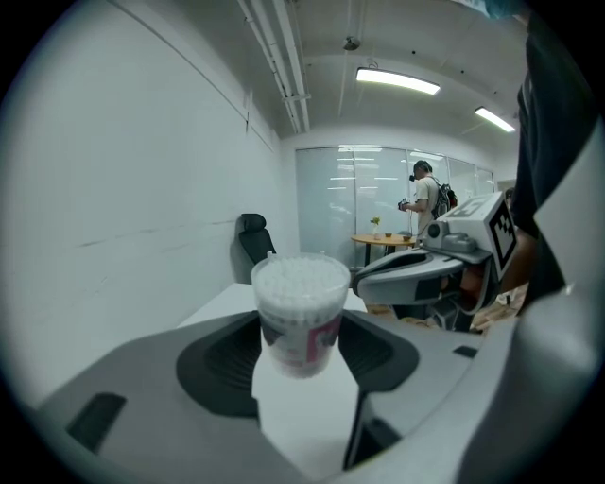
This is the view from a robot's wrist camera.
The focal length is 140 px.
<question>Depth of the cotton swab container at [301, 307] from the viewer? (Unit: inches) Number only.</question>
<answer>2.5</answer>
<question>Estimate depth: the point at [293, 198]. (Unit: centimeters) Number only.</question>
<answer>256.8</answer>
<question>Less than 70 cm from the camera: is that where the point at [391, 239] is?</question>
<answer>no</answer>
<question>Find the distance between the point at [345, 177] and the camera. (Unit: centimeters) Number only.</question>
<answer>243.0</answer>
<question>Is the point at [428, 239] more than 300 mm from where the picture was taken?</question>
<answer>no</answer>
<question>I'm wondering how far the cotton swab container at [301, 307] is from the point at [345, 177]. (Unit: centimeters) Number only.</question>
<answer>278.6</answer>
